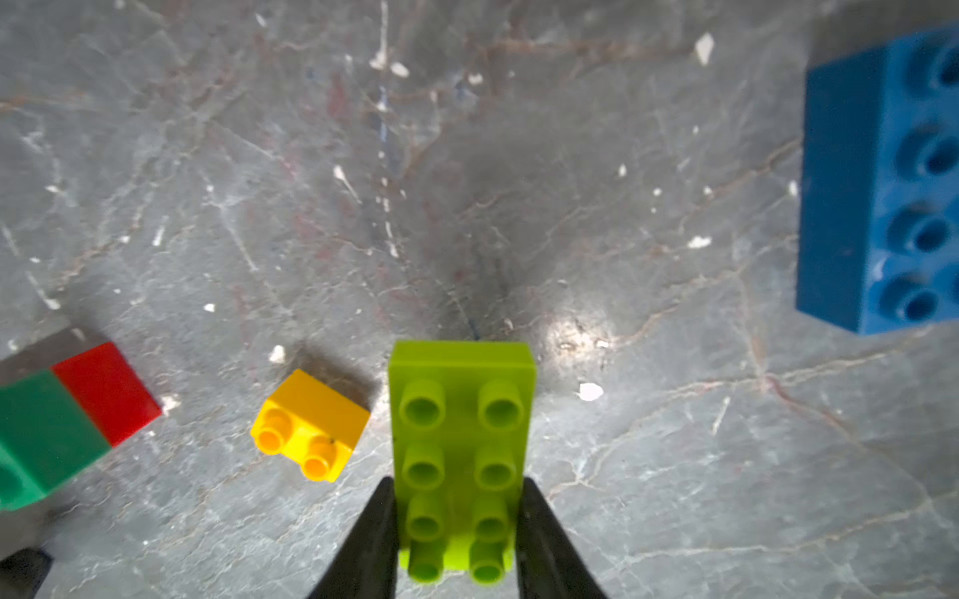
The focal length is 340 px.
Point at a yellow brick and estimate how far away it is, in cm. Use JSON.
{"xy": [307, 425], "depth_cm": 10.7}
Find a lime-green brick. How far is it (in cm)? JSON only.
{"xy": [461, 385], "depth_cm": 7.3}
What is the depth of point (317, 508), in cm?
14.3
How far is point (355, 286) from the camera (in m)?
0.113
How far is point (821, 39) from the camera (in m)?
0.085
